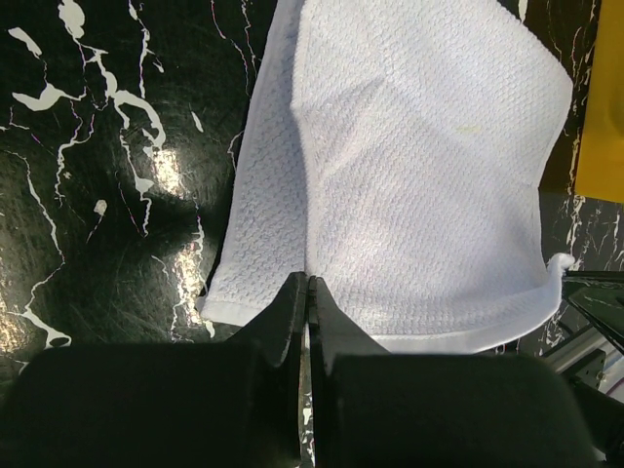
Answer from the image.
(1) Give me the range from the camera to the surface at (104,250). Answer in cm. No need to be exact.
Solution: 18 centimeters
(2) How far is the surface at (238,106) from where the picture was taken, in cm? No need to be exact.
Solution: 19 centimeters
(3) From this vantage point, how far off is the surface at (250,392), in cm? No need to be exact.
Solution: 4 centimeters
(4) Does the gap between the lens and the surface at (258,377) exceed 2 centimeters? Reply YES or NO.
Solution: YES
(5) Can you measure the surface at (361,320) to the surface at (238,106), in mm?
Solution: 134 millimeters
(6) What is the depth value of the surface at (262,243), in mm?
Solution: 213 millimeters
